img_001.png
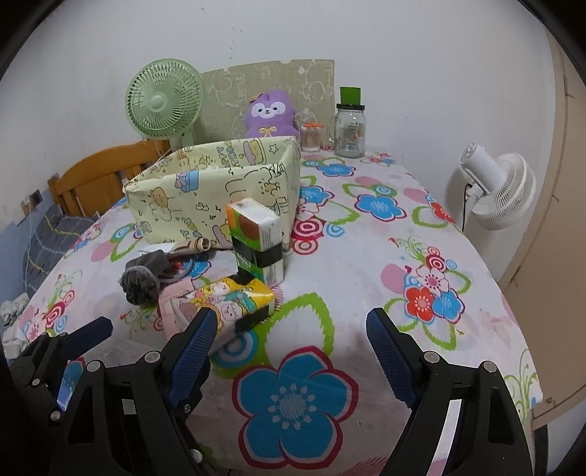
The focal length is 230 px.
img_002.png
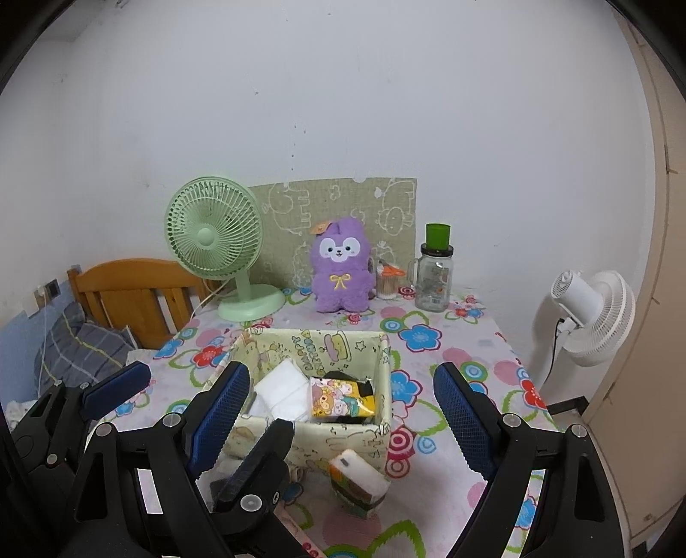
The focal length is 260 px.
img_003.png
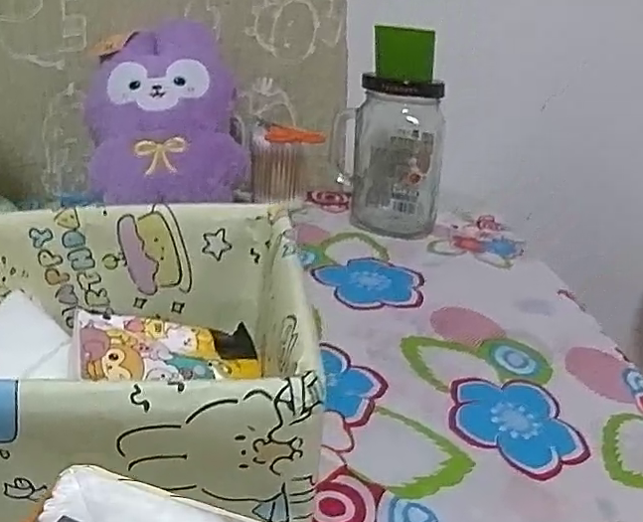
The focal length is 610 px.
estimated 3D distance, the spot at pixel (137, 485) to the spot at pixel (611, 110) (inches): 29.4
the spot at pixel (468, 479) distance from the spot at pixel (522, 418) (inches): 2.7
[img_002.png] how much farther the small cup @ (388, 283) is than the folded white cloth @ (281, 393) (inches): 11.9
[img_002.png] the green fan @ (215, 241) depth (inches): 17.8
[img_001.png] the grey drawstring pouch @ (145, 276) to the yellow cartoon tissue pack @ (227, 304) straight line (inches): 3.8
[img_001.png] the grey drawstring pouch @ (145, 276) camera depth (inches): 7.2
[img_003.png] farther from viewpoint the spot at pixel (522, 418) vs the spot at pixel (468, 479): spot at pixel (522, 418)
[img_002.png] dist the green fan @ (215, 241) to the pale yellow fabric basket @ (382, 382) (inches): 15.3
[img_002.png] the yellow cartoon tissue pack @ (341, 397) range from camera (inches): 10.9
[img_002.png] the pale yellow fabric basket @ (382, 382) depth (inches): 10.3
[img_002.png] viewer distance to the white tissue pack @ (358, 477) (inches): 7.2
